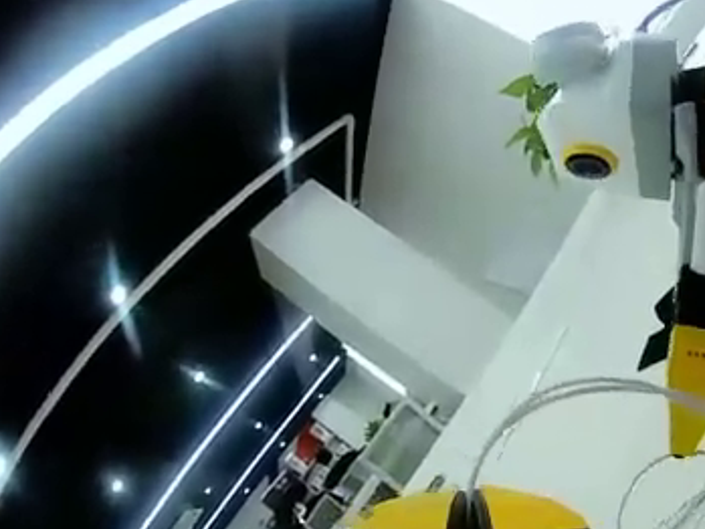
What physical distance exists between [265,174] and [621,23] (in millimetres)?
2489

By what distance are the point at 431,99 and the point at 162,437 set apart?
159.63 inches

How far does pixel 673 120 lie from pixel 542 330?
70.1 centimetres

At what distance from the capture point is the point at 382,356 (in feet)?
9.55

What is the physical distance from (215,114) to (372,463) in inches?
86.26

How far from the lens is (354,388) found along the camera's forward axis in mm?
4949

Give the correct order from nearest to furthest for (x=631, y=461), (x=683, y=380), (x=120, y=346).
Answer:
1. (x=683, y=380)
2. (x=631, y=461)
3. (x=120, y=346)

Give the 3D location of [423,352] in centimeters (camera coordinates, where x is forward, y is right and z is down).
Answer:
(266.3, 44.4, 56.2)

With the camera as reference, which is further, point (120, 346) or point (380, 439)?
point (120, 346)

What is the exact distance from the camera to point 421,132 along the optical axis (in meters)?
3.09

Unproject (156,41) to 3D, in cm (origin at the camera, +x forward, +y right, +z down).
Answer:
(146.5, -86.8, -90.6)

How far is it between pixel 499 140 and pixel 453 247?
1263 millimetres

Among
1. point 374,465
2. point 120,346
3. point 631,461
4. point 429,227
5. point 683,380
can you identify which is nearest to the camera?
point 683,380

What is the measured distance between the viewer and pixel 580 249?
94.4 centimetres

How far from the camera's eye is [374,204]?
13.398ft

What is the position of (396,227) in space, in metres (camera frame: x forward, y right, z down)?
(4.074, 0.421, -0.357)

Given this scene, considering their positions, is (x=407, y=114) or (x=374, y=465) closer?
(x=374, y=465)

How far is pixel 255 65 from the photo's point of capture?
241.5cm

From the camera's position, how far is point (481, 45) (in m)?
2.27

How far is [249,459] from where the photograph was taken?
4841 mm

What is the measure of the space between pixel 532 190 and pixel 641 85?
2.82 metres

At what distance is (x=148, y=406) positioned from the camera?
140.76 inches

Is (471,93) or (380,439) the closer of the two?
(380,439)
